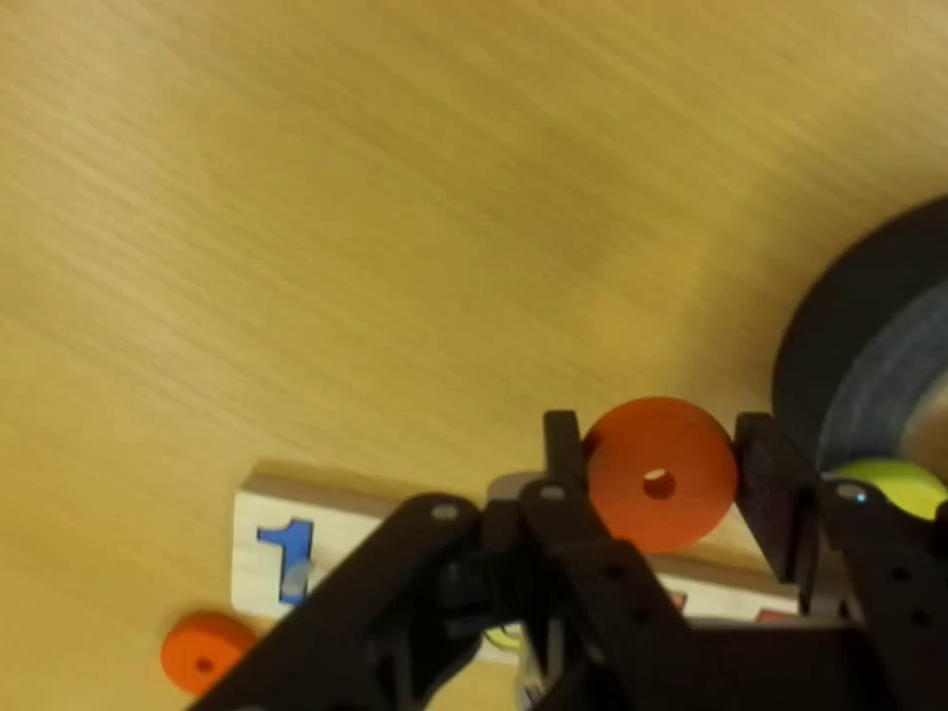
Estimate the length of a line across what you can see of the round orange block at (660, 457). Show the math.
Real span ≈ 3.5 cm
Edges: (654, 397), (670, 552)
Span in pixels = √((670 - 654)² + (552 - 397)²) = 156 px
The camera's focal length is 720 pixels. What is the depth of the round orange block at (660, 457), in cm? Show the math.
Distance = focal length · real span / span in pixels = 720 · 3.5 / 156 = 16.2 cm
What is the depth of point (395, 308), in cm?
22.4
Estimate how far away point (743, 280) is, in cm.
21.3
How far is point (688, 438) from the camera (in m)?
0.156
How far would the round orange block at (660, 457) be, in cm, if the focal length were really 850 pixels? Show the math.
Distance = focal length · real span / span in pixels = 850 · 3.5 / 156 = 19.1 cm
